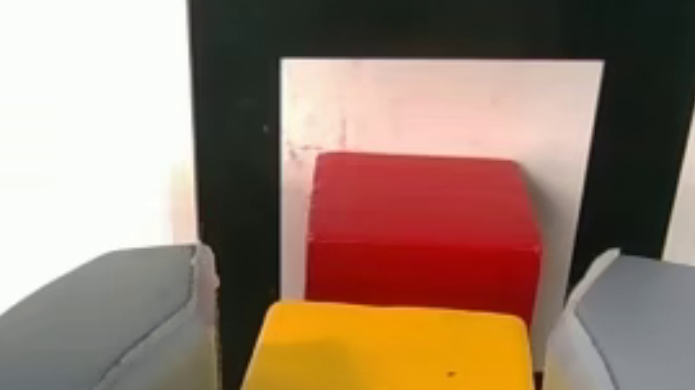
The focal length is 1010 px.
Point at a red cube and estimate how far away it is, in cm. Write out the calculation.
Location: (409, 231)
Endpoints: (311, 219), (540, 244)
Size in pixels = √((540 − 311)² + (244 − 219)²) = 230 px
Actual size ≈ 3.9 cm
Distance = focal length × actual size / size in pixels = 1010 × 3.9 / 230 = 17.1 cm
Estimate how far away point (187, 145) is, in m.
0.209
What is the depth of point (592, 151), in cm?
19.8
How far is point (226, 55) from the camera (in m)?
0.198
